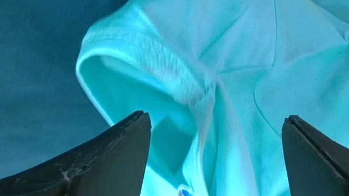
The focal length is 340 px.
Counting only the direction the gripper points, the teal t-shirt located at (294, 76) is ahead of the jaw tips by 8.4 cm.
The sideways correction needed to align the end effector with the teal t-shirt located at (294, 76) is 6.0 cm right.
